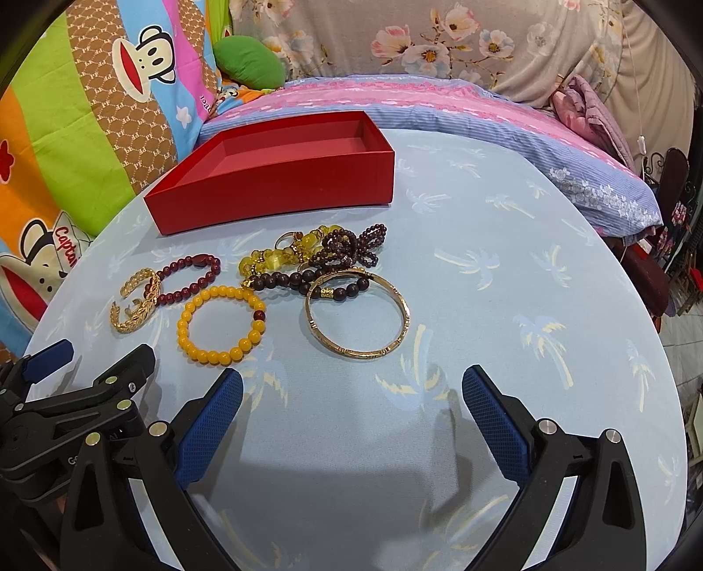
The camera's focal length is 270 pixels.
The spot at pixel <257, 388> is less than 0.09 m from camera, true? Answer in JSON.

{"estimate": false}

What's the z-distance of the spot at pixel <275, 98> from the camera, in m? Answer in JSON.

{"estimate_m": 0.637}

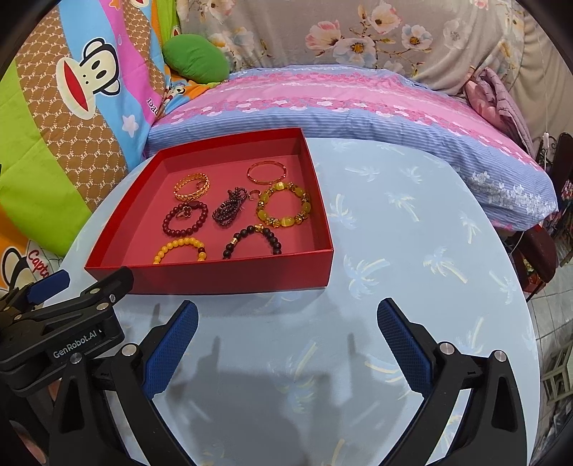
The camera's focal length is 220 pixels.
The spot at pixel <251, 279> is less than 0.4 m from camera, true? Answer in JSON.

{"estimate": true}

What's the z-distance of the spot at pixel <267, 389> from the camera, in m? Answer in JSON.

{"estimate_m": 0.134}

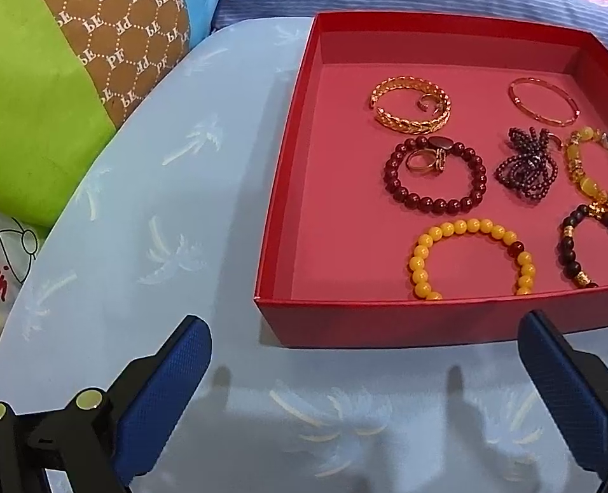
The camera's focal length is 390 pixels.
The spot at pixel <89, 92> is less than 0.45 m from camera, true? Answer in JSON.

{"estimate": true}

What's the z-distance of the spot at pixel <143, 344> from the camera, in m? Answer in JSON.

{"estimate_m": 0.184}

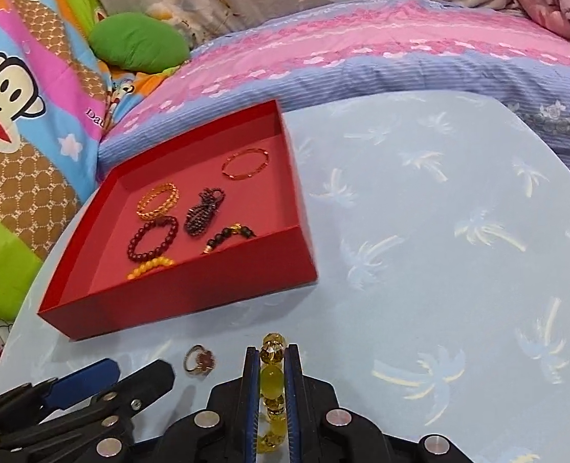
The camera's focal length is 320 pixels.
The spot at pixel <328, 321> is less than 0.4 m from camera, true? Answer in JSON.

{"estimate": true}

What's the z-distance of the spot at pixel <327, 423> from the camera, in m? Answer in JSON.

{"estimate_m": 0.068}

